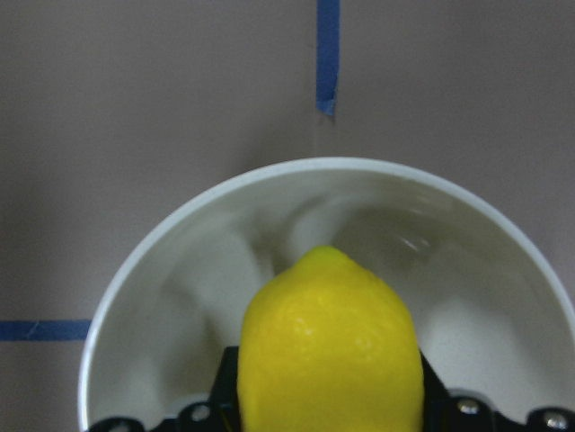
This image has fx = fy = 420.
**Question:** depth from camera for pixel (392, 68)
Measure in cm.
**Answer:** 17.9 centimeters

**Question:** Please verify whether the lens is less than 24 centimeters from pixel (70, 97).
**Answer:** yes

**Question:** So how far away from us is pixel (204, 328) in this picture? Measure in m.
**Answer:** 0.189 meters

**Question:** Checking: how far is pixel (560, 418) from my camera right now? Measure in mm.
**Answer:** 102 millimeters

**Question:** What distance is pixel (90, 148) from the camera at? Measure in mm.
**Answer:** 186 millimeters

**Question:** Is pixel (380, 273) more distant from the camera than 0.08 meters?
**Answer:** yes

